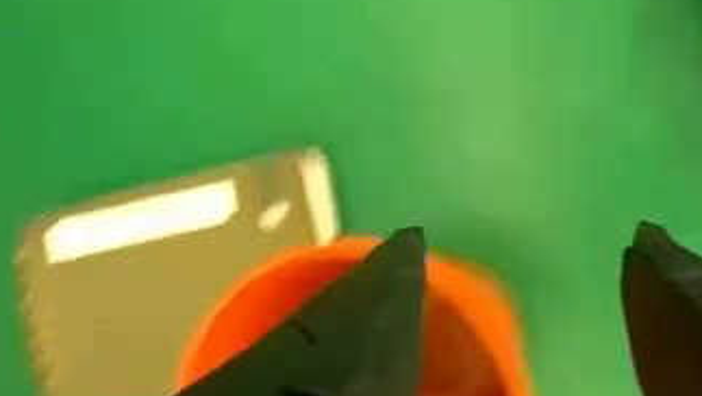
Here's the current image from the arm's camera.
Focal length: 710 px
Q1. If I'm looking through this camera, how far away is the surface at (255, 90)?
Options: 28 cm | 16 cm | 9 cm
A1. 28 cm

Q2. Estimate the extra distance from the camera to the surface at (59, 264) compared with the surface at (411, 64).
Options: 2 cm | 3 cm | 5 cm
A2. 5 cm

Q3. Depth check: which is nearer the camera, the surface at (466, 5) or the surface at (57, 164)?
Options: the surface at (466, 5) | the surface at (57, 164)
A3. the surface at (466, 5)

